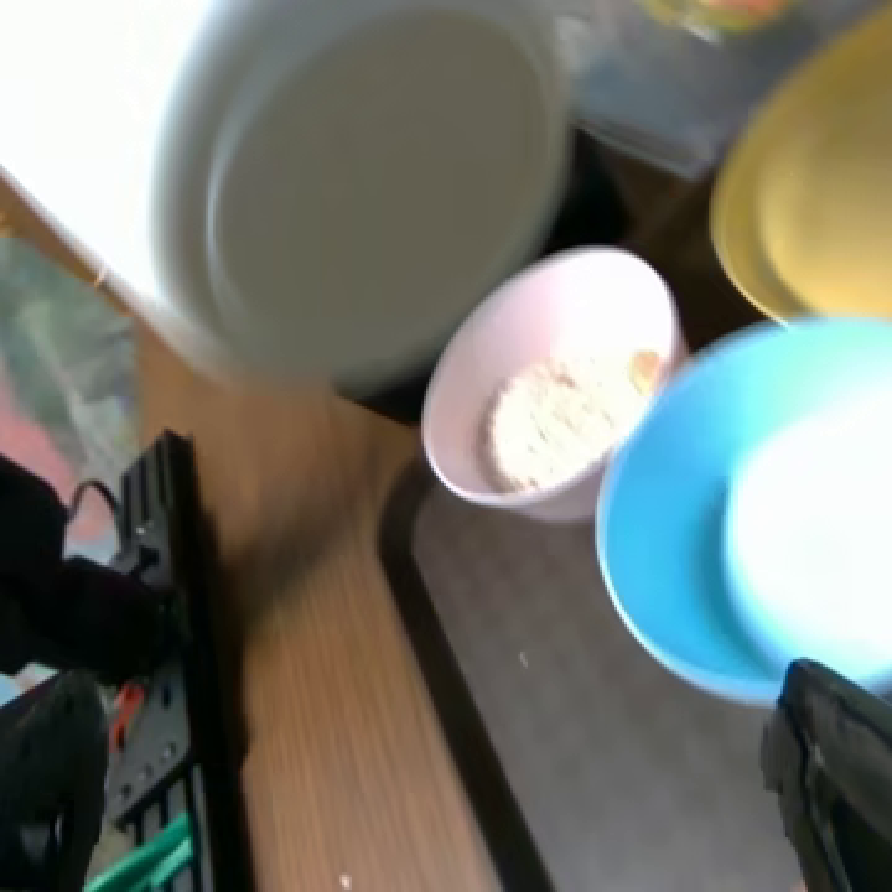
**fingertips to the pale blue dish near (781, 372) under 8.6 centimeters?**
No

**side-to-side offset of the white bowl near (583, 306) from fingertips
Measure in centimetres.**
For the fingers to line up with the white bowl near (583, 306), the hand should shift 6.9 centimeters right.

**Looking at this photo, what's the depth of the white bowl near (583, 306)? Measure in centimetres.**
The image puts the white bowl near (583, 306) at a depth of 35.7 centimeters.

